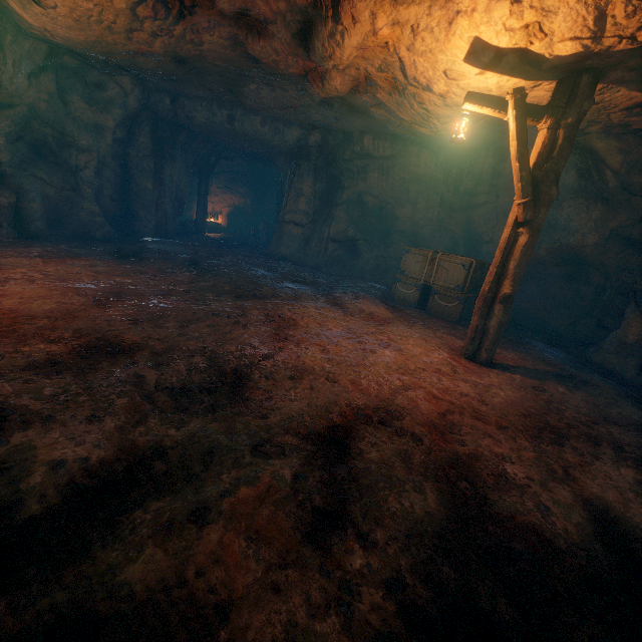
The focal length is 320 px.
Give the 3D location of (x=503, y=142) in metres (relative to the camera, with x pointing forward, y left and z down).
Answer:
(9.69, -5.49, -5.37)

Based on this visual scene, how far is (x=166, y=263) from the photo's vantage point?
838cm

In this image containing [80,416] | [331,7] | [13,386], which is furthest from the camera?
[331,7]

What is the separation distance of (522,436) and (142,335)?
487 cm

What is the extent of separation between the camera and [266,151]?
14711 millimetres

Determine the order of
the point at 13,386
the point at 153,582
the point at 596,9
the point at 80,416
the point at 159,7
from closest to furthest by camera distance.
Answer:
the point at 153,582 < the point at 80,416 < the point at 13,386 < the point at 596,9 < the point at 159,7

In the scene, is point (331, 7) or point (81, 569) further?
point (331, 7)

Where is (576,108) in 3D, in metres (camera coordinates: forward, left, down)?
(4.72, -3.75, -3.12)

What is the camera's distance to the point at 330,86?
6.83 m

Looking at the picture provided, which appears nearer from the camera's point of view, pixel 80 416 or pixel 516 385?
pixel 80 416

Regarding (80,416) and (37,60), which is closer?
(80,416)

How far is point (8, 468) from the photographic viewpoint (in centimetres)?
210

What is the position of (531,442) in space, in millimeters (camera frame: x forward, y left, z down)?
(3697, -2421, 1404)

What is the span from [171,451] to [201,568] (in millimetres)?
994

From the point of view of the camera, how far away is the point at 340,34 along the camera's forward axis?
511 cm

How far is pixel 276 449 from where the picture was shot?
2.75 m

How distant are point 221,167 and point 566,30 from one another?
2020 cm

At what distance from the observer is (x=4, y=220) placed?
7.97 metres

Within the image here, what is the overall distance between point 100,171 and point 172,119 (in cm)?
323

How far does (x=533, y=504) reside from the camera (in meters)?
2.78

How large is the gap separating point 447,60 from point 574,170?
6.14 meters

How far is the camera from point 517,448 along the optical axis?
354 centimetres

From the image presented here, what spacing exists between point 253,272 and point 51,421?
7.80 m
